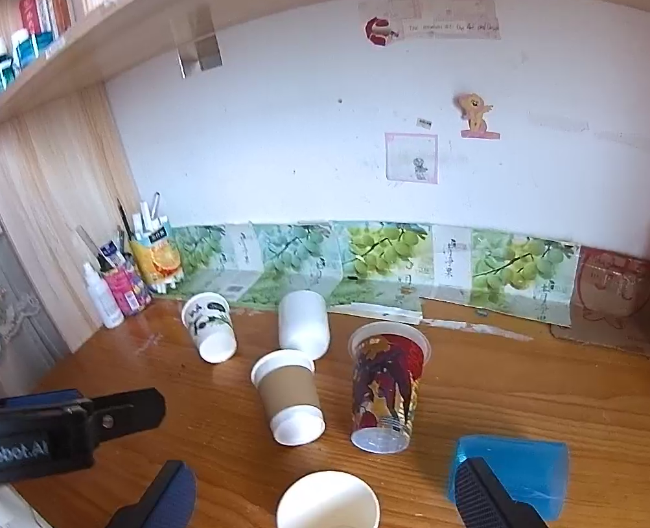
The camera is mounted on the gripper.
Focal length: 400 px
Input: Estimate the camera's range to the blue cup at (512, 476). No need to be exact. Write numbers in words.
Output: Twenty-six centimetres.
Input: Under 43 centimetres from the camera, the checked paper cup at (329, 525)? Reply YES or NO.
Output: YES.
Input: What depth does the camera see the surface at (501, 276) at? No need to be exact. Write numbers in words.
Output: Fifty-five centimetres.
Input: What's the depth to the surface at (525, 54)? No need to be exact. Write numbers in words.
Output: Forty centimetres.
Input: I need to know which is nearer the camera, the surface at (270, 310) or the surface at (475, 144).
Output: The surface at (475, 144).
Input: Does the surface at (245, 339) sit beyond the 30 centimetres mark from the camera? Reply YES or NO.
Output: YES.
